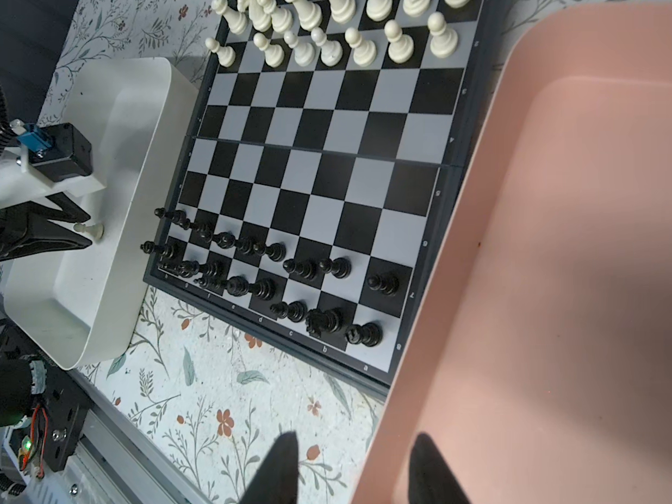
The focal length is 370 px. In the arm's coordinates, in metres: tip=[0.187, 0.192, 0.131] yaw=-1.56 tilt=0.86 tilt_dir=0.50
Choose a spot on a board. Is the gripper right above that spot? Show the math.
Board: pixel (327, 155)
Going straight down, the gripper lands at: (457, 401)
Offset right in the picture ≈ -0.068 m
Offset up in the picture ≈ 0.142 m
Picture right, in the arm's axes = (cos(yaw), sin(yaw)) = (cos(-1.56), sin(-1.56)) = (0.011, -1.000)
Picture up, in the arm's axes = (-sin(yaw), cos(yaw)) = (1.000, 0.011)
Move = offset right × picture right + offset up × picture up = -0.068 × (0.011, -1.000) + 0.142 × (1.000, 0.011) = (0.141, 0.070) m
Target = tip + move = (0.187, 0.192) + (0.141, 0.070) = (0.328, 0.262) m
Length of the move = √(0.141² + 0.070²) = 0.157 m
Lined up (within 0.02 m)? 0.157 ≥ 0.02, so no
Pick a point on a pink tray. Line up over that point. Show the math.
Pink tray: pixel (646, 377)
Going straight down, the gripper lands at: (457, 401)
Offset right in the picture ≈ 0.084 m
Offset up in the picture ≈ 0.013 m
Picture right, in the arm's axes = (cos(yaw), sin(yaw)) = (cos(-1.56), sin(-1.56)) = (0.011, -1.000)
Picture up, in the arm's axes = (-sin(yaw), cos(yaw)) = (1.000, 0.011)
Move = offset right × picture right + offset up × picture up = 0.084 × (0.011, -1.000) + 0.013 × (1.000, 0.011) = (0.014, -0.084) m
Target = tip + move = (0.187, 0.192) + (0.014, -0.084) = (0.201, 0.108) m
Length of the move = √(0.014² + (-0.084)²) = 0.085 m
Lined up before moving (within 0.02 m)? 0.085 ≥ 0.02, so no
